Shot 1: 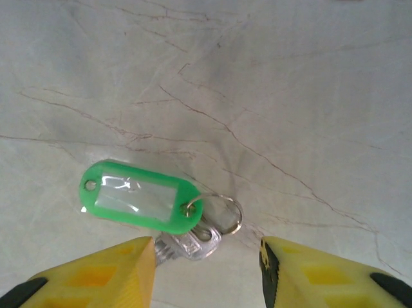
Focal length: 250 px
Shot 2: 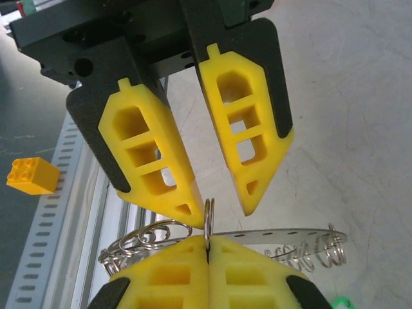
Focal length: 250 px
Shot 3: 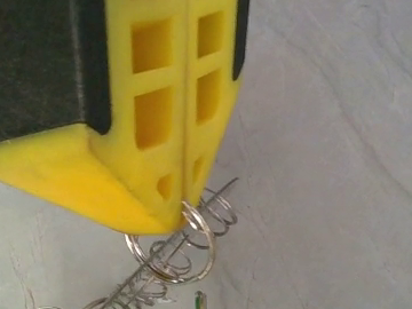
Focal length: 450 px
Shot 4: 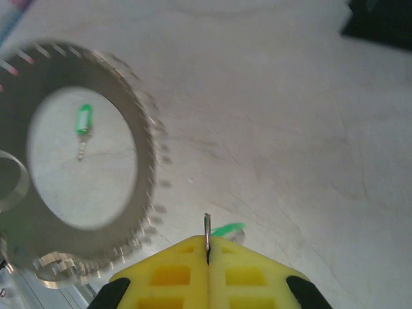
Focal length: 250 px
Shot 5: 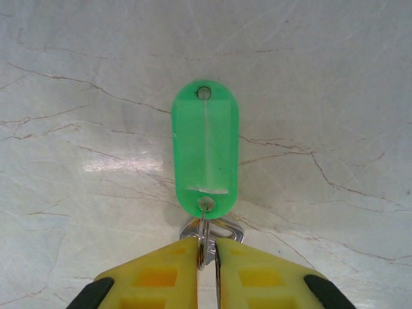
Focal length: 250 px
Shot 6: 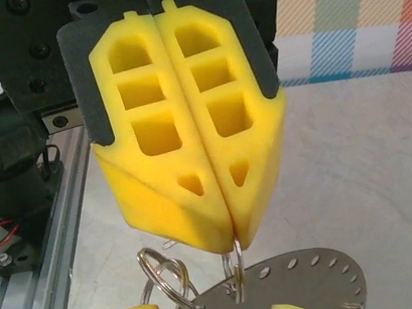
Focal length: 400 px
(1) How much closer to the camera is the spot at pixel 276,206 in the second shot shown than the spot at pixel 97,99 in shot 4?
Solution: 10.5cm
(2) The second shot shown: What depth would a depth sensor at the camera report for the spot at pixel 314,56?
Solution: ~35.3cm
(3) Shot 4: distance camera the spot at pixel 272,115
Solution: ~27.4cm
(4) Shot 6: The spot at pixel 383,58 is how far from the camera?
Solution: ~80.7cm
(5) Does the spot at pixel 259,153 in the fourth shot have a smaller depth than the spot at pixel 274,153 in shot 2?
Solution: no
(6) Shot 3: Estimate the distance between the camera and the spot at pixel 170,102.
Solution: ~8.0cm
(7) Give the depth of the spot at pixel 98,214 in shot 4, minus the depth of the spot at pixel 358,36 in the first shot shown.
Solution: 23.3cm
